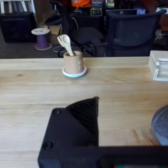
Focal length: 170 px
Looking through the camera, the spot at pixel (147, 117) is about 14.7 inches away.
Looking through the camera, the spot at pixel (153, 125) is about 12.3 inches away.
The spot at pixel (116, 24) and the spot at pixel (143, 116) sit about 35.4 inches from each other.
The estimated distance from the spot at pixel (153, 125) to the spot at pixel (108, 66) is 11.0 inches.
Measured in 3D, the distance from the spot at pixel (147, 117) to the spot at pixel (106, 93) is 4.8 inches.
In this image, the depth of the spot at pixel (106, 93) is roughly 17.6 inches.
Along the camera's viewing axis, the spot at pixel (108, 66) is 21.7 inches out.
